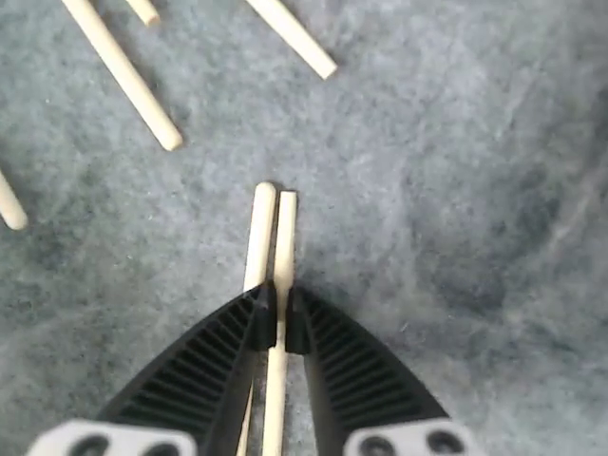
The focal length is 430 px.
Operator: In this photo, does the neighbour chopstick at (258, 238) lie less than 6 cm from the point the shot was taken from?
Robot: no
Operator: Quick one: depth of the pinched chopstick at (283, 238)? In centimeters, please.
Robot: 12.3 cm
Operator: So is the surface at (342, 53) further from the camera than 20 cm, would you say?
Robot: no
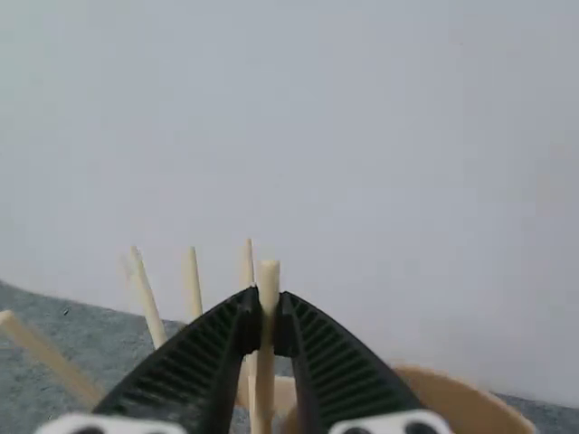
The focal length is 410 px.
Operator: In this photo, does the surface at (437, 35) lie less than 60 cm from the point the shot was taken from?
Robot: yes
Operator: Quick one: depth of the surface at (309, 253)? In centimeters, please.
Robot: 37.1 cm
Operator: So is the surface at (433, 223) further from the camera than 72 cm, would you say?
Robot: no
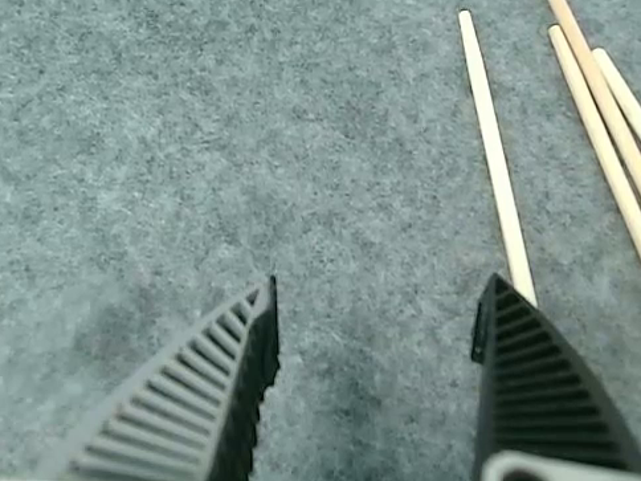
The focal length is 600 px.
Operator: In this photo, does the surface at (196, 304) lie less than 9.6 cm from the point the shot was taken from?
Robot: no
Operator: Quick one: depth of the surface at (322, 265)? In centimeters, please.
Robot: 16.7 cm
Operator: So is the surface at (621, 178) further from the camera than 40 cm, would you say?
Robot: no
